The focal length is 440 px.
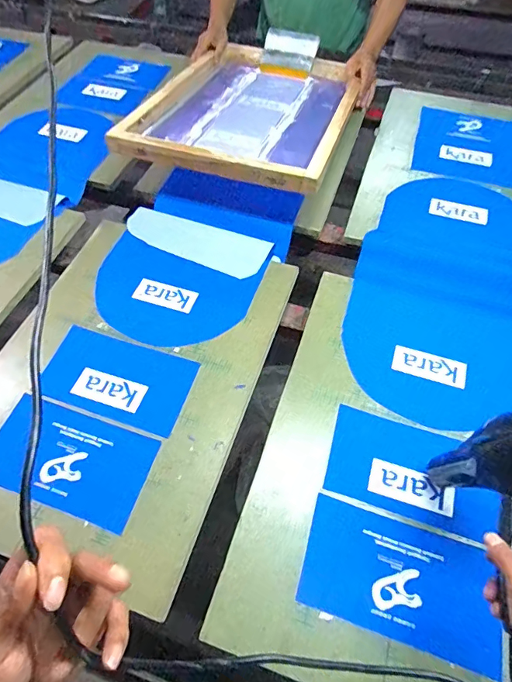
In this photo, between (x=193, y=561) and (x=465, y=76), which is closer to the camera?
(x=193, y=561)

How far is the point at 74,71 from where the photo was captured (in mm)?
1368

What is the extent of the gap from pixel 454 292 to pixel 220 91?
81.2 cm

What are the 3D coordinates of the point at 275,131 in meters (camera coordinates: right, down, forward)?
(0.047, -0.494, 1.038)

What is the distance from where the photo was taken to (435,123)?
1159mm

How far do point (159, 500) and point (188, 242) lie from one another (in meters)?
0.542

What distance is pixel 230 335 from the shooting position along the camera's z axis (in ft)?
2.634

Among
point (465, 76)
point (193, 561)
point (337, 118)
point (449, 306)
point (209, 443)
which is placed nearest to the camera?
point (193, 561)

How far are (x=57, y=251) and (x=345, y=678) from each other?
930mm

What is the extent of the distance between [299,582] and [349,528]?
0.325 feet

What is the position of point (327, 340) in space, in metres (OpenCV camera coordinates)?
(0.128, -0.001, 0.787)

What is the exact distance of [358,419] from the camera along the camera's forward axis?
2.331 feet

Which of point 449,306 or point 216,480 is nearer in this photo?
point 216,480

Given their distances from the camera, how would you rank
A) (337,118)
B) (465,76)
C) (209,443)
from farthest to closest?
(465,76), (337,118), (209,443)

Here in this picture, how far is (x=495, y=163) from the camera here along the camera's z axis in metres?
1.057

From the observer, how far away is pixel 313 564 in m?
0.595

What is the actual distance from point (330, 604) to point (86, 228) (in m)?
0.885

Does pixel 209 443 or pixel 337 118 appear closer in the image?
pixel 209 443

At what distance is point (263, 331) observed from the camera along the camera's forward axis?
809mm

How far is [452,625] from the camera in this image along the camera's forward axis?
0.543m

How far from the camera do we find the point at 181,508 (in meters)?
0.634

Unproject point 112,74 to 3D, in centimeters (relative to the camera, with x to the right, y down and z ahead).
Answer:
(-44.0, -81.4, 134.8)

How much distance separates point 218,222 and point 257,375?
1.331ft
